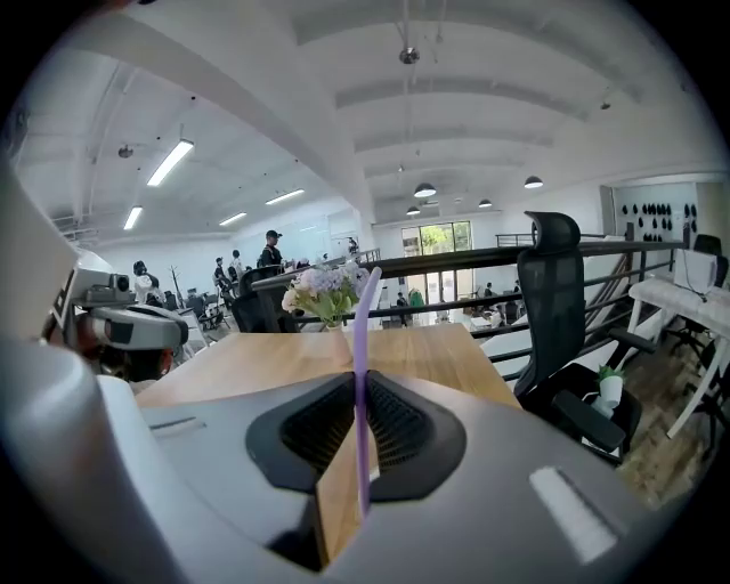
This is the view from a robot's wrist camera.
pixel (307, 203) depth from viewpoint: 5.32 m
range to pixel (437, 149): 3.83 m
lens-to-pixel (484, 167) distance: 4.39 m
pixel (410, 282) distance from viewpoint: 8.42 m
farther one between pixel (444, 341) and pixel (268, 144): Pixel (268, 144)
